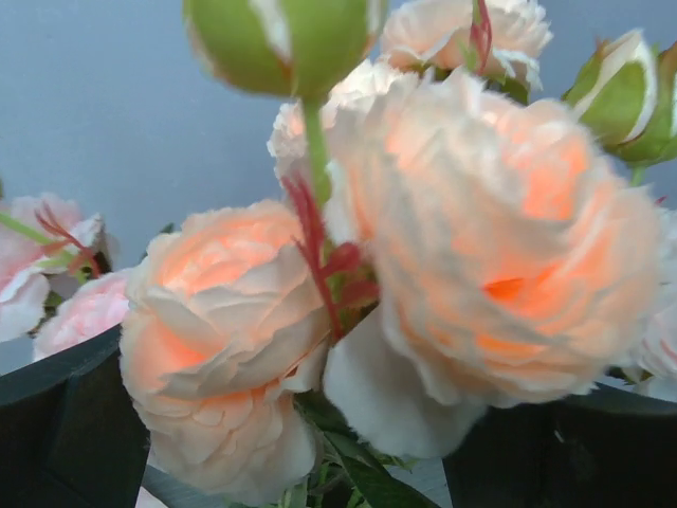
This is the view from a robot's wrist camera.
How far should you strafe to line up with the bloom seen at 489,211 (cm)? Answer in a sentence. The lateral offset of the bloom seen at 489,211 from the gripper fingertips is 2.6 centimeters to the right.
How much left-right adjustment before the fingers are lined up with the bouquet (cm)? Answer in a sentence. Centering the tool tip on the bouquet calls for a sideways translation of 2.3 centimeters to the right.
